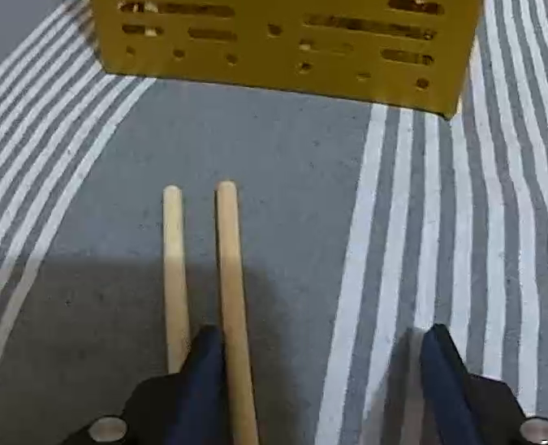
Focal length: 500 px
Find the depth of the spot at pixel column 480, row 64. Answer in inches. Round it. 8 in, roughly.
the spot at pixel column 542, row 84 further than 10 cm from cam Yes.
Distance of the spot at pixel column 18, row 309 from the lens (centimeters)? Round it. Roughly 13 cm from the viewpoint.
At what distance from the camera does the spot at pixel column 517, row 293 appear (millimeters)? Depth: 131 mm.
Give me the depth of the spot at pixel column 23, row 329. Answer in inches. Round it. Depth: 5 in.
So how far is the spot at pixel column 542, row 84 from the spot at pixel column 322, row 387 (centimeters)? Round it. Approximately 16 cm.
